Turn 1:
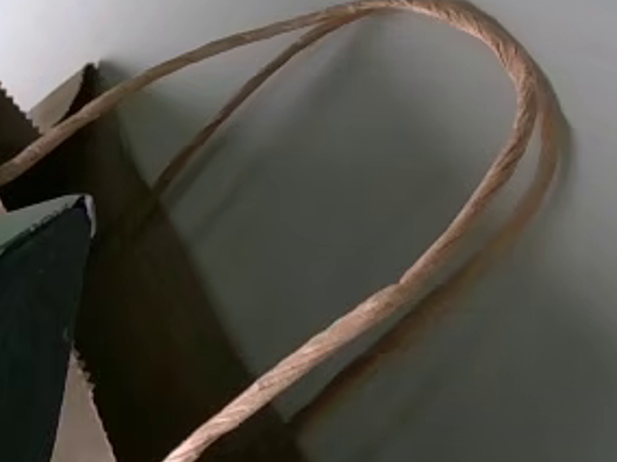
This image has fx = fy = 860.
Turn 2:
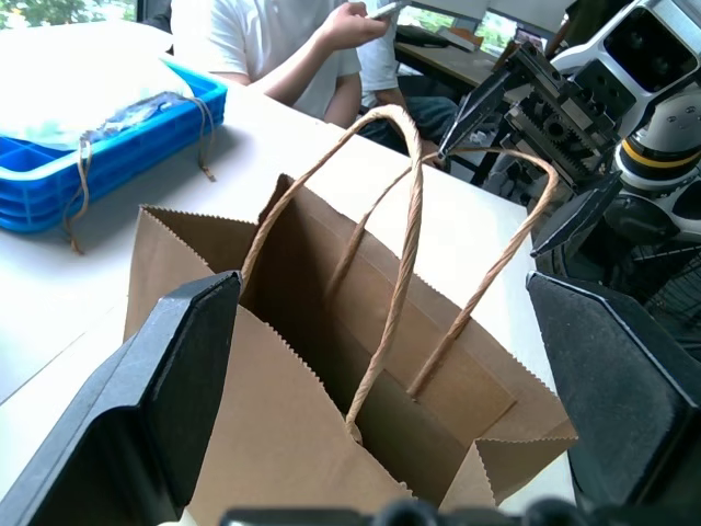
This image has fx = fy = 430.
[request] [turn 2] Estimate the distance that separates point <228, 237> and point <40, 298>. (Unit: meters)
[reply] 0.169
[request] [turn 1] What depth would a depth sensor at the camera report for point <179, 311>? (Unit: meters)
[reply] 0.217
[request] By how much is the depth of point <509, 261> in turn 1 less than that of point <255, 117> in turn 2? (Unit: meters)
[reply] 0.518
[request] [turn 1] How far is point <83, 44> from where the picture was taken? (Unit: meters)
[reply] 0.248
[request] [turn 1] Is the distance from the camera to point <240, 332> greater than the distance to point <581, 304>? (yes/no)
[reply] yes
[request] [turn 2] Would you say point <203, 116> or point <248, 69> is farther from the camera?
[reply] point <248, 69>
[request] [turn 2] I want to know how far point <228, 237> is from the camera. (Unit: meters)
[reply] 0.251
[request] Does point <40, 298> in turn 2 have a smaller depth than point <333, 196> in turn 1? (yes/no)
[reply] no
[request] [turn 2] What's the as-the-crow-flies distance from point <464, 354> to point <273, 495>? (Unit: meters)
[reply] 0.109
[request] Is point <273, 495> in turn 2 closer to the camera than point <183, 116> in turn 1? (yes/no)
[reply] yes
